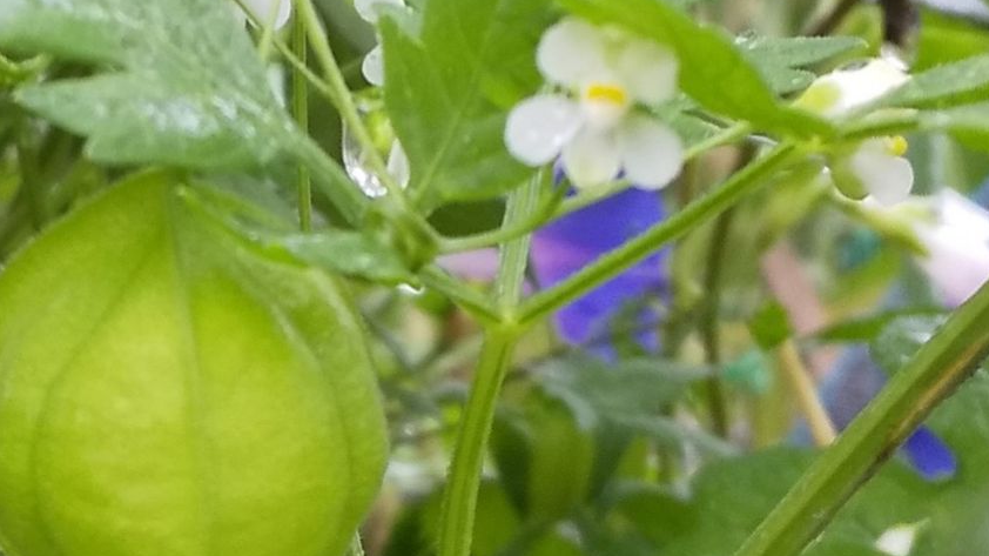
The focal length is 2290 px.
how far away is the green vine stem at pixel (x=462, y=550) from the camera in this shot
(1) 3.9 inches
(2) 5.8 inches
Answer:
2
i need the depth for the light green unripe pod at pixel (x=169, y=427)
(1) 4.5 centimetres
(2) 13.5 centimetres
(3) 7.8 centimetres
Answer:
2
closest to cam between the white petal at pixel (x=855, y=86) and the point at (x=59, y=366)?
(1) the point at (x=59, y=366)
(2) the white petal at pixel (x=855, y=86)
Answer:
1
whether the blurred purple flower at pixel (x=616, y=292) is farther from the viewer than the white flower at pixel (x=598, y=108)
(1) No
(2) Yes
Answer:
2
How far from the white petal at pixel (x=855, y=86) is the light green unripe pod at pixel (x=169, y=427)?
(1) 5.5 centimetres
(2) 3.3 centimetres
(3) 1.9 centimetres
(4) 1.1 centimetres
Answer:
1
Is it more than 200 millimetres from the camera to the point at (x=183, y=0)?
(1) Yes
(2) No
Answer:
2
